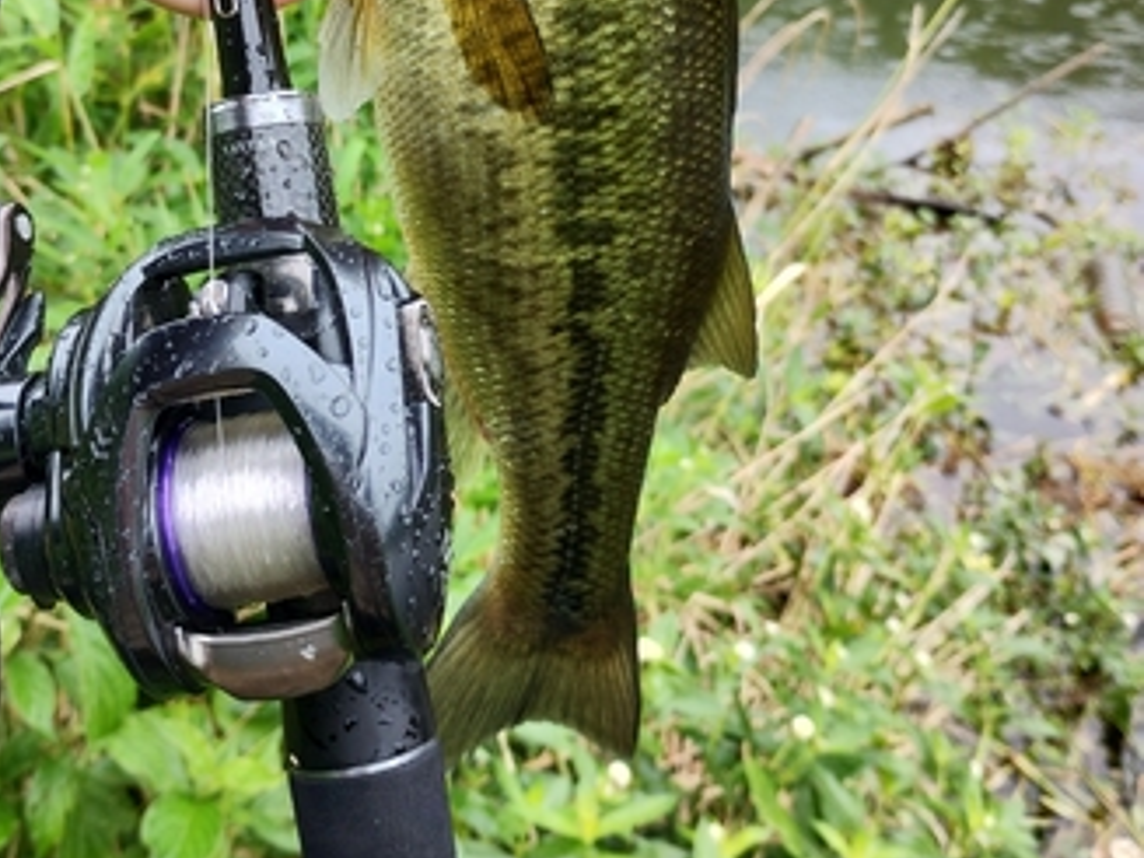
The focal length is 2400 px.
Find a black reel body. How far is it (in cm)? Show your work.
Location: (243, 464)
Edges: (197, 688), (292, 225)
Size in the image = sqrt((292 - 197)^2 + (688 - 225)^2) = 473 px
True size: about 8.0 cm
Distance = focal length * true size / size in the image = 2400 * 8.0 / 473 = 40.6 cm
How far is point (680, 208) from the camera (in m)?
0.555
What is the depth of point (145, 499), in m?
0.405
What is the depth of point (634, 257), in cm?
56.2
